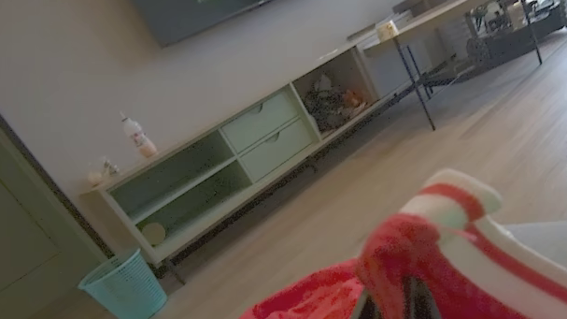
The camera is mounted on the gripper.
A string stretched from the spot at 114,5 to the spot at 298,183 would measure 119 centimeters.
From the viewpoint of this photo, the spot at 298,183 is 263 centimeters away.
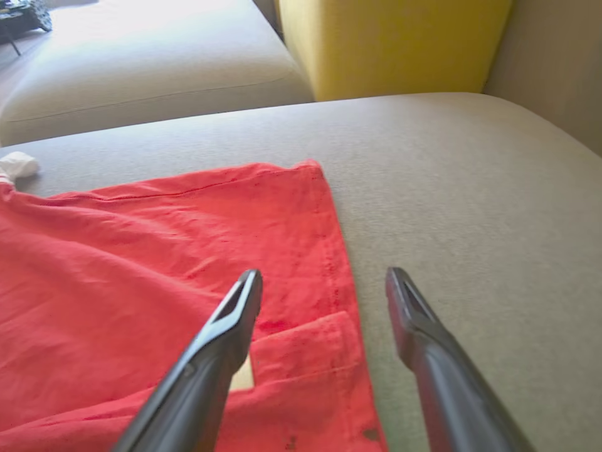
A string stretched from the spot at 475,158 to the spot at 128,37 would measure 78 centimeters.
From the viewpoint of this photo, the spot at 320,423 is 14 centimeters away.
